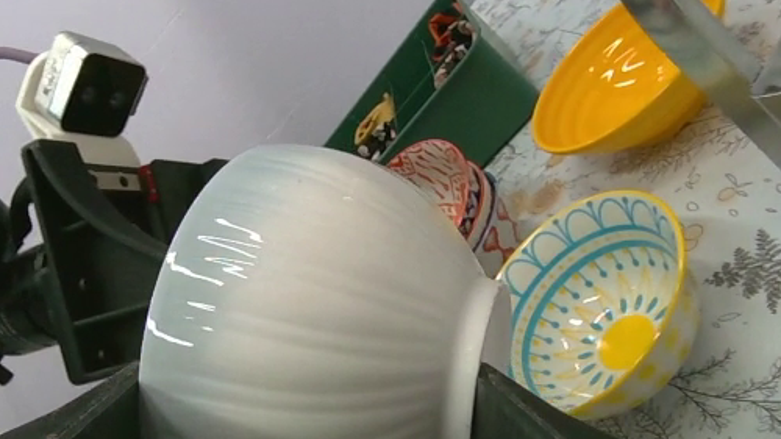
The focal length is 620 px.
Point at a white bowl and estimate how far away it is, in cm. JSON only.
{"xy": [320, 328], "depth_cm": 12.2}
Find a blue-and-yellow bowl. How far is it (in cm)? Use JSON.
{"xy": [602, 283], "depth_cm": 32.7}
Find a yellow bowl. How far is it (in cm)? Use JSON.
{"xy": [616, 96], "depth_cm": 40.1}
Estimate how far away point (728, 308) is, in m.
0.275
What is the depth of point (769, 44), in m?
0.336
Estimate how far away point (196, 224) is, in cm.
13.2
